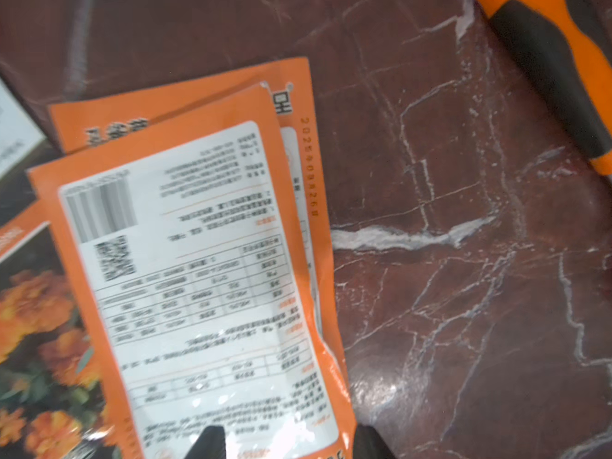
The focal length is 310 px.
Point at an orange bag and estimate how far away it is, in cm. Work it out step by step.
Location: (171, 206)
Endpoints: (101, 355), (309, 285)
Span in the image = √((309 - 101)² + (355 - 285)²) = 219 px
Actual span ≈ 10.4 cm
Depth = focal length · actual span / span in the image = 310 · 10.4 / 219 = 14.7 cm
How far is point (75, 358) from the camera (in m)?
0.149
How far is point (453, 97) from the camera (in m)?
0.139
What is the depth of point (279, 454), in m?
0.149
